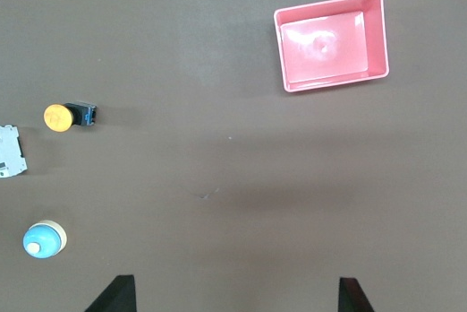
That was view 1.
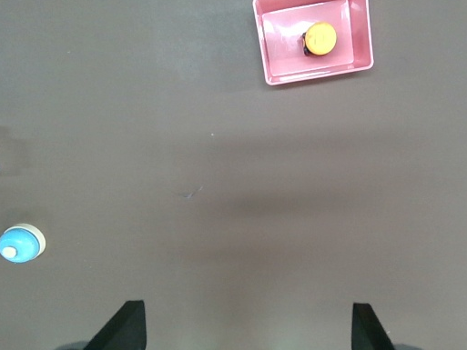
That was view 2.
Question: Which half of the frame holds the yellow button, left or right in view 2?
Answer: right

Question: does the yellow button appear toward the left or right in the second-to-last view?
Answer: left

